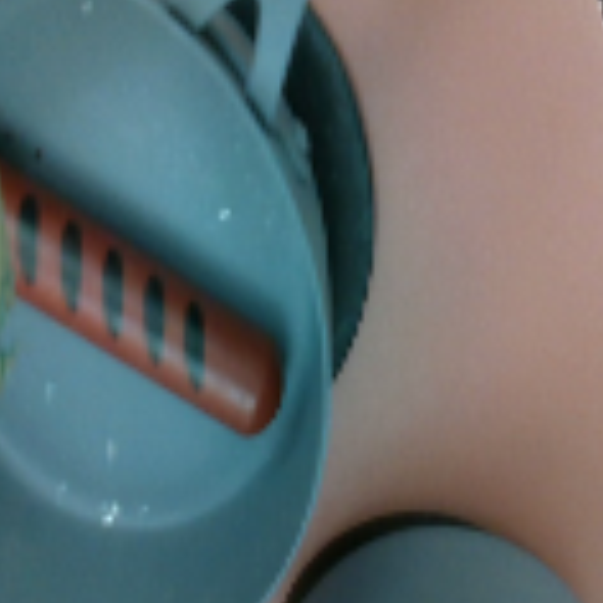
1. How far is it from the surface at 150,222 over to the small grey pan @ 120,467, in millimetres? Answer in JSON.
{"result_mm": 54}
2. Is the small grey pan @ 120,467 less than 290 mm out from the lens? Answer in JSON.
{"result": true}
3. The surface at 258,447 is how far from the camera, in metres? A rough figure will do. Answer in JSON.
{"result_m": 0.16}
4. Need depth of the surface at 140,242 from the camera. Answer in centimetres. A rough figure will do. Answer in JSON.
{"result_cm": 15}
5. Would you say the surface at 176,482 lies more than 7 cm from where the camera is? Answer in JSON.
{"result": true}
